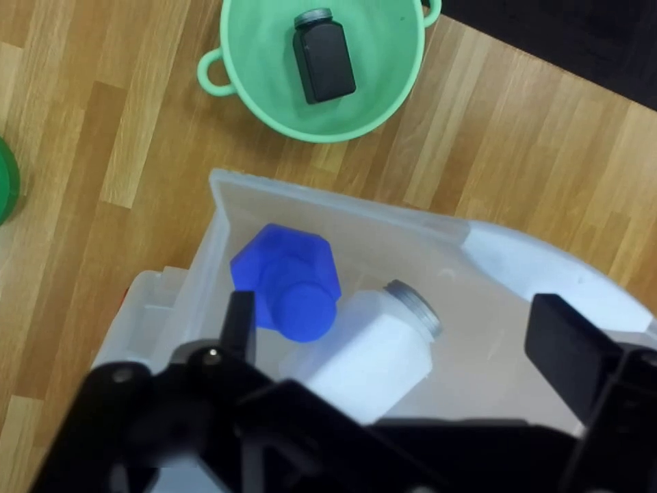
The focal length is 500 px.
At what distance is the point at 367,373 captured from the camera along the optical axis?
20.3 centimetres

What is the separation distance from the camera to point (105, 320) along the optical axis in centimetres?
43.4

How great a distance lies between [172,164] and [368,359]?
0.29 meters

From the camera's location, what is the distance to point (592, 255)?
1.789 ft

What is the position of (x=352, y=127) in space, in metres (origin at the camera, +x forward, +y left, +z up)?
(0.409, -0.019, 0.096)

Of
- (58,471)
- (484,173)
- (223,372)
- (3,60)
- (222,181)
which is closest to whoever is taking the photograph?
(58,471)

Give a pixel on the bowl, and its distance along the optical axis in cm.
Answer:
(385, 68), 43.4 cm

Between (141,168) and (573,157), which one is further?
(573,157)

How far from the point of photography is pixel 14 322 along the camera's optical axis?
415 millimetres

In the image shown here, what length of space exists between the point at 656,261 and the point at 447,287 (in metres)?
0.43

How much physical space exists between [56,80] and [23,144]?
0.189 ft

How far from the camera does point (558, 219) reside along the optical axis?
525 millimetres

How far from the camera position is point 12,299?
1.351ft

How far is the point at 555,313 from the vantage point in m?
0.15

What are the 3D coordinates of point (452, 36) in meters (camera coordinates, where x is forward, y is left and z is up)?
(0.458, -0.111, 0.188)

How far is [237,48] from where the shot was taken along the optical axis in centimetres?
40.1

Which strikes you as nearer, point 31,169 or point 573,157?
point 31,169
